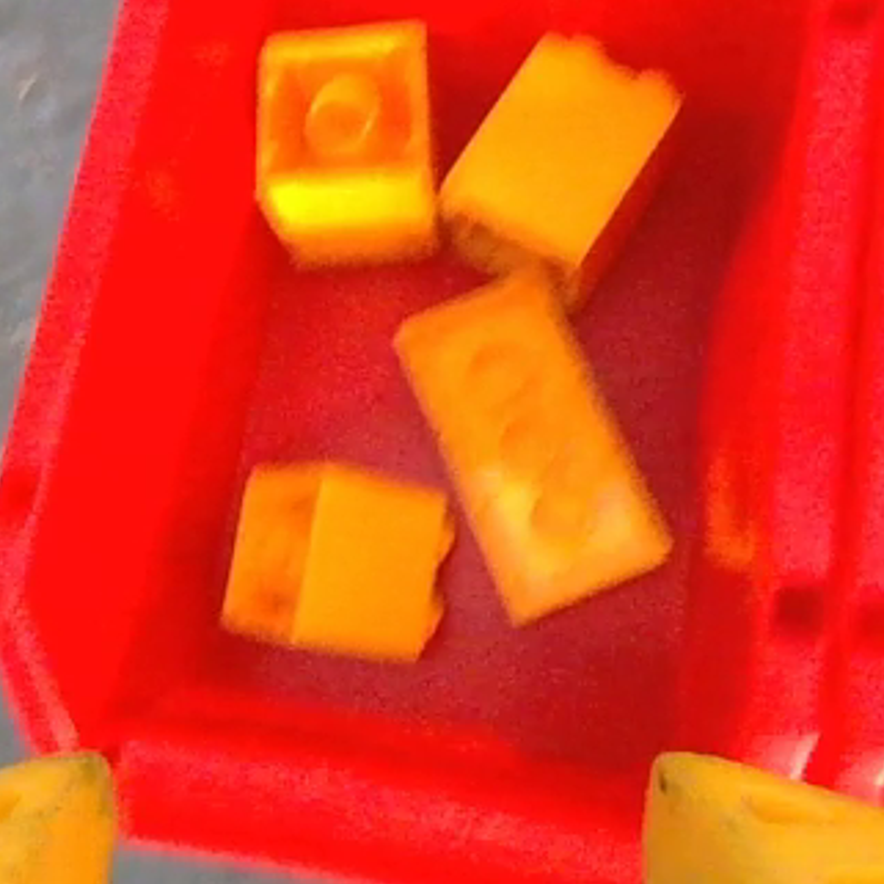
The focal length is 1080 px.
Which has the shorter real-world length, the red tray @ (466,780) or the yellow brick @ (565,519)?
yellow brick

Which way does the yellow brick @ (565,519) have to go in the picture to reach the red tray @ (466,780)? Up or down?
down

